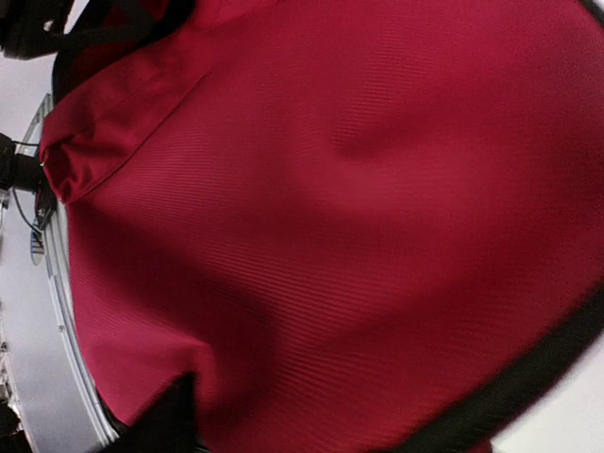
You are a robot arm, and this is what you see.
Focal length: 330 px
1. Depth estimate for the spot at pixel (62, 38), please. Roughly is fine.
123 millimetres.
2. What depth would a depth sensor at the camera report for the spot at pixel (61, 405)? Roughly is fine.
It's roughly 385 millimetres from the lens.
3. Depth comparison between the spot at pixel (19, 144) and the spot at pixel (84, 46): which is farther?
It would be the spot at pixel (19, 144).
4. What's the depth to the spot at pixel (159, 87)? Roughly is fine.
170 millimetres, roughly.
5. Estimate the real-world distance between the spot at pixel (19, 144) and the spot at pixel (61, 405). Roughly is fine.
roughly 546 millimetres
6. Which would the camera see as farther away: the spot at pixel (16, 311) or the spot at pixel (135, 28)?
The spot at pixel (16, 311) sits farther back.
